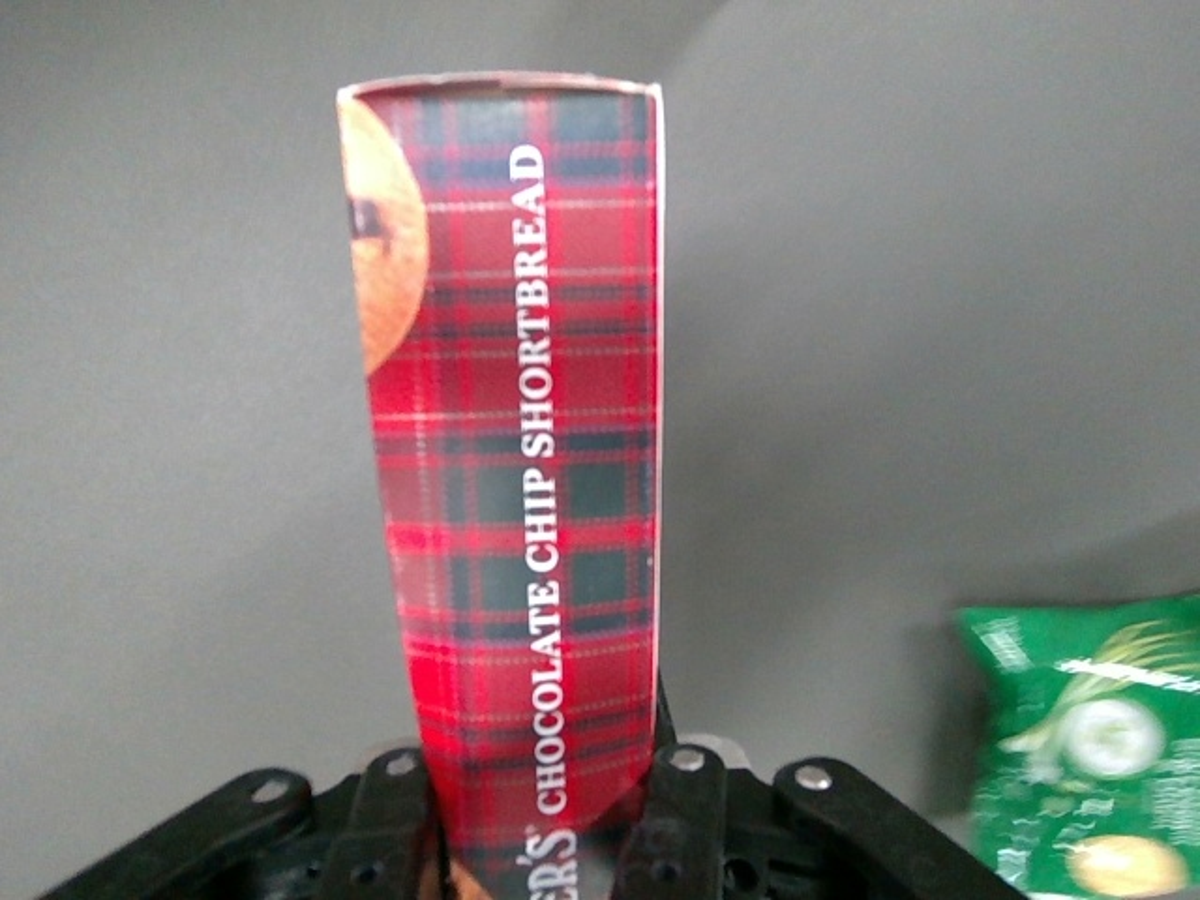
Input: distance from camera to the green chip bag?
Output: Roughly 12.9 in
